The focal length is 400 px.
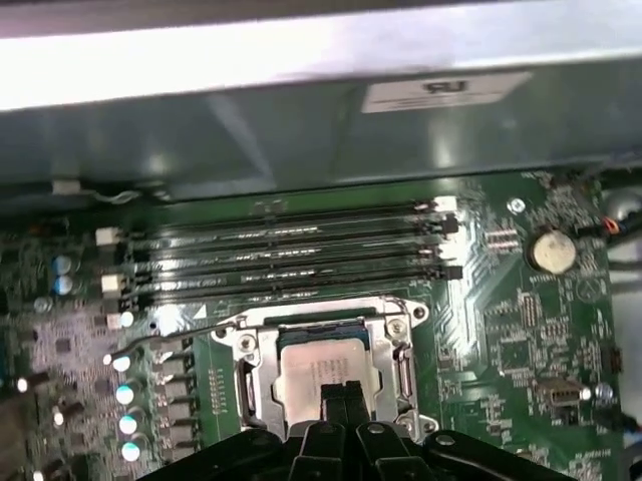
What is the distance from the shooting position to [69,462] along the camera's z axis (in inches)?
7.18

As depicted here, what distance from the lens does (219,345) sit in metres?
0.187

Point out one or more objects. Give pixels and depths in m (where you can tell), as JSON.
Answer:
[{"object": "thin wire lever", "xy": [180, 336]}, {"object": "cpu cover", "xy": [252, 371], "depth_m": 0.183}]

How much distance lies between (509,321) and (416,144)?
11.3cm

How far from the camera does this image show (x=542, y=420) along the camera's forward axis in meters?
0.192

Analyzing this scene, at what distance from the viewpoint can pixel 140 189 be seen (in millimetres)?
168

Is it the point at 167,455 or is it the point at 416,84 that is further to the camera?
the point at 167,455

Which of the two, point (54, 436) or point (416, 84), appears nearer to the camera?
point (416, 84)

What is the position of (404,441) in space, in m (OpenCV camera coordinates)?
(0.023, 0.053, 0.106)

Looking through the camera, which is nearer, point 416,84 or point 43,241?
point 416,84

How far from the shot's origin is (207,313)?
0.187m

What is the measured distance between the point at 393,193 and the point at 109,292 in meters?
0.133

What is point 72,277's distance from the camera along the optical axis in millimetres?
182

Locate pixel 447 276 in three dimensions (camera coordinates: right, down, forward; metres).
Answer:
(0.056, 0.014, 0.173)

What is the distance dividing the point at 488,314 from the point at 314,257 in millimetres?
88

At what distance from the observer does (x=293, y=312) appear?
187 mm

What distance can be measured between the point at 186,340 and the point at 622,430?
8.10 inches

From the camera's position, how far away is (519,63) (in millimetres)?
41
